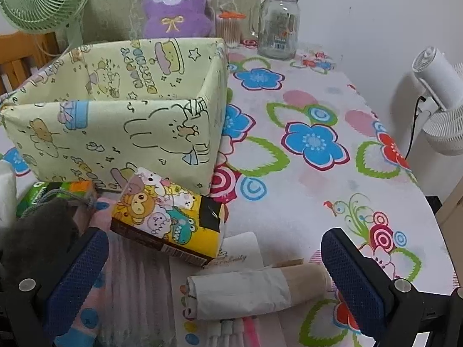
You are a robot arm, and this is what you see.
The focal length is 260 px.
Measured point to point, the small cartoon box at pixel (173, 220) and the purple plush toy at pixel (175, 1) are 45 cm apart.
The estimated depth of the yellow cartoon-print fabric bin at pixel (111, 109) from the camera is 16 cm.
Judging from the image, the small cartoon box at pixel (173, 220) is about 7 cm long.
